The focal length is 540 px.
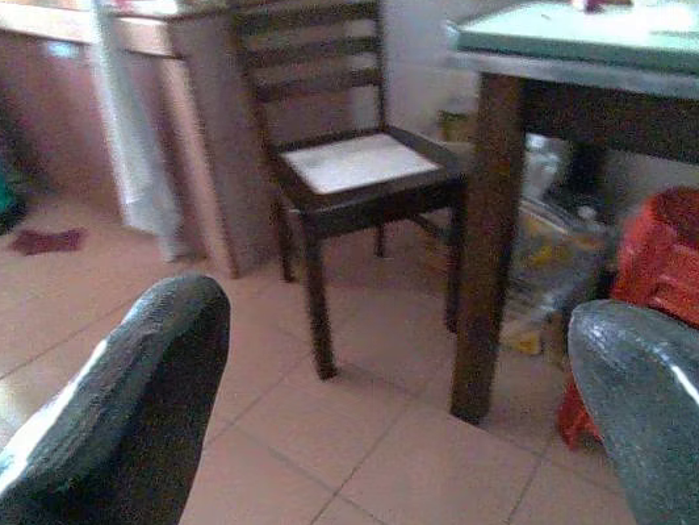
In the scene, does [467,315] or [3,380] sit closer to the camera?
[467,315]

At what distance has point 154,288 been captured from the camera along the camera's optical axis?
90 millimetres

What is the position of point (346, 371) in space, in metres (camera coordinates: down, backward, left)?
(0.234, -1.147, 0.006)

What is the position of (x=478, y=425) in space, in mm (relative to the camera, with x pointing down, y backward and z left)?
(314, -1015, -250)

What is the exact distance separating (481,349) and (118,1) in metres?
1.041

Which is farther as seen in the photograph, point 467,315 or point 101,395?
point 467,315

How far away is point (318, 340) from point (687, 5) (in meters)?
0.796

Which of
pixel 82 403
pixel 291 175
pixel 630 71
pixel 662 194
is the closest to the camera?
pixel 82 403

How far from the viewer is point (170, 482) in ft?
0.245

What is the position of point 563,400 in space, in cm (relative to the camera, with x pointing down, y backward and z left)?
(27.8, -105.4, -42.9)

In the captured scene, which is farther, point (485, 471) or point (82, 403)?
point (485, 471)

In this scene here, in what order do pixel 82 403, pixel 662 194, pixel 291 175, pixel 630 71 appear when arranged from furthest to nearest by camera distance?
1. pixel 291 175
2. pixel 662 194
3. pixel 630 71
4. pixel 82 403

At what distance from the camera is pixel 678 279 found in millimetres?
724

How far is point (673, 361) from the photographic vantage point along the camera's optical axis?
0.238ft

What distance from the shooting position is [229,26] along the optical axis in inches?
45.25

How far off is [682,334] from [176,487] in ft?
0.254

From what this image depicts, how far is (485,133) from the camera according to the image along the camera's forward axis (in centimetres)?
71.1

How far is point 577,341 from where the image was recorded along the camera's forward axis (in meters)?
0.096

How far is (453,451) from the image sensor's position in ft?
3.177

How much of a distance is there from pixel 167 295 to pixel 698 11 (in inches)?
27.33

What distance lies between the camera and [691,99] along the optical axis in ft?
1.789

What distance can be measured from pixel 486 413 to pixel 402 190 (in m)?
0.462

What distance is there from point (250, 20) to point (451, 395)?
850 mm
